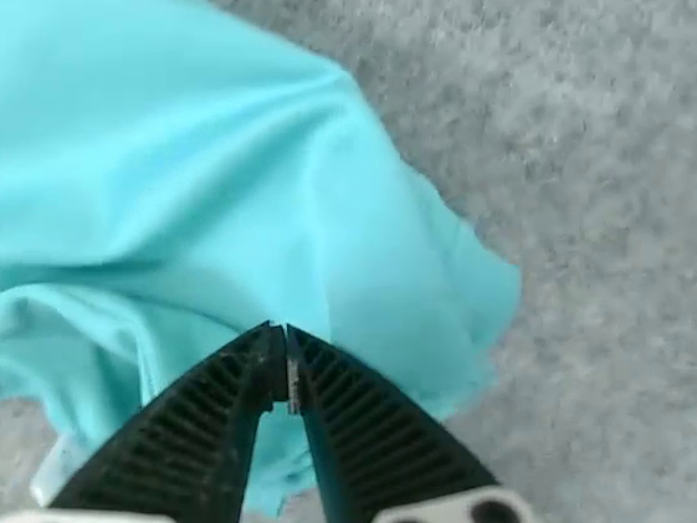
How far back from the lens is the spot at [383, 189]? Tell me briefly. Approximately 148 millimetres.
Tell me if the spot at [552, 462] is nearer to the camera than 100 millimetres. No
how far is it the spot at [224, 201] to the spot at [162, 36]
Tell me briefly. Straight line: 44 millimetres.
